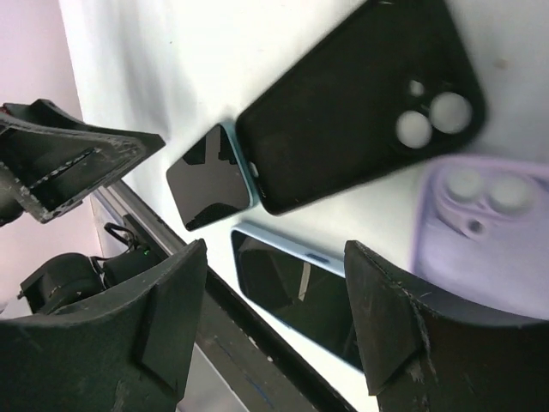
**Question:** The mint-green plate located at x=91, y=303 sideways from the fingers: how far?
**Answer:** No mint-green plate in view.

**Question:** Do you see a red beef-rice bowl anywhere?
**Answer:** No.

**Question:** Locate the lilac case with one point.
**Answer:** x=489, y=233

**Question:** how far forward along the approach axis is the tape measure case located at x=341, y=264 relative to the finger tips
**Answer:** No tape measure case in view.

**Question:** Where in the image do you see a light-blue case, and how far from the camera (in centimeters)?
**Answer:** x=300, y=296, 24.3 centimeters

